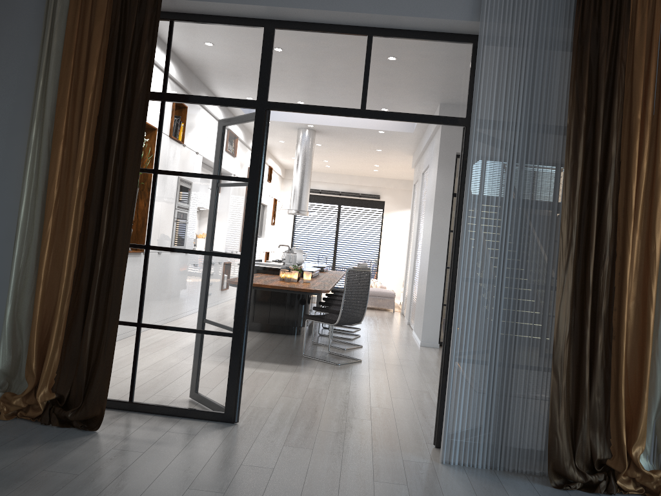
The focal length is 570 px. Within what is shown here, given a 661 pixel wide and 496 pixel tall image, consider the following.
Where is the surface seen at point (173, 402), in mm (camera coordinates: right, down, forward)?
(-1046, 1129, 3810)

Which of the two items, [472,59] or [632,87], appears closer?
[632,87]

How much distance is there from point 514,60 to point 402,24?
75cm

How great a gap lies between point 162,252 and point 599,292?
276 centimetres

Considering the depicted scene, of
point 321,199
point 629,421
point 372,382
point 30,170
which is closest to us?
point 629,421

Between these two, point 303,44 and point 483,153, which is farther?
point 303,44

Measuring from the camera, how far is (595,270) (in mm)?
3362

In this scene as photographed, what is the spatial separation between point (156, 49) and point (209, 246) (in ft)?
4.56

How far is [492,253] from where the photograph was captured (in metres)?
3.46

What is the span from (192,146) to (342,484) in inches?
90.7

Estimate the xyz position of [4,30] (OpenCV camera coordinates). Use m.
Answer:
(-2.13, -1.32, 3.73)

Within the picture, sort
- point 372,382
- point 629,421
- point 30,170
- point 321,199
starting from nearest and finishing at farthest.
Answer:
point 629,421 < point 30,170 < point 372,382 < point 321,199

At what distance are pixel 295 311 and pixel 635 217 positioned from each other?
488 centimetres

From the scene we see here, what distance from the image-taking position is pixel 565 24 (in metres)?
3.49

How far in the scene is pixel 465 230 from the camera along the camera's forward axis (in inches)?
137

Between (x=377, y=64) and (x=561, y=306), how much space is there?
1.91 m

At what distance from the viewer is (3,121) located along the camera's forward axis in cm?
371

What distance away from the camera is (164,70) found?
389 centimetres

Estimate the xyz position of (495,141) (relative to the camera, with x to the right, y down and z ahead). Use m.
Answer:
(1.00, -0.56, 3.47)

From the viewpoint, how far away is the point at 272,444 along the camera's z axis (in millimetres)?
3466

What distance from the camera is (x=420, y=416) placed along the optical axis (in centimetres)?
439

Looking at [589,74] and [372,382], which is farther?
[372,382]

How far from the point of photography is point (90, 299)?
3.46 m
